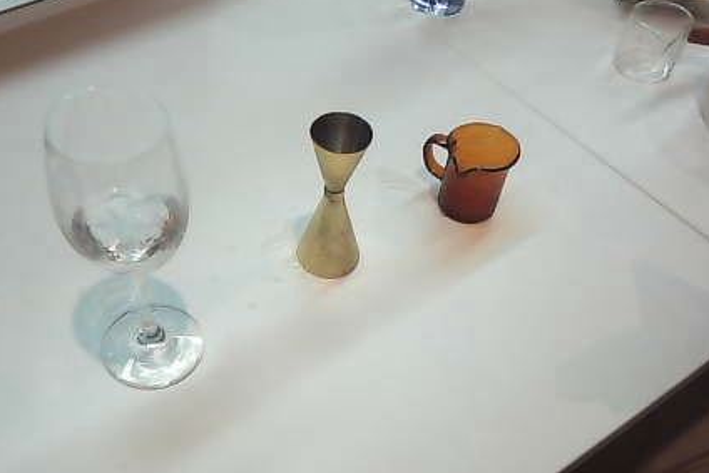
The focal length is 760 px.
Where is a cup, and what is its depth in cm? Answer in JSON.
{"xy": [482, 151], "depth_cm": 61.7}
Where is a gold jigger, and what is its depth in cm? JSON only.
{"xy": [341, 137], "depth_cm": 52.6}
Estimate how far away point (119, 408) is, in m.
0.530
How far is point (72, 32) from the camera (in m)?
0.782
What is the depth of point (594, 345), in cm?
57.6
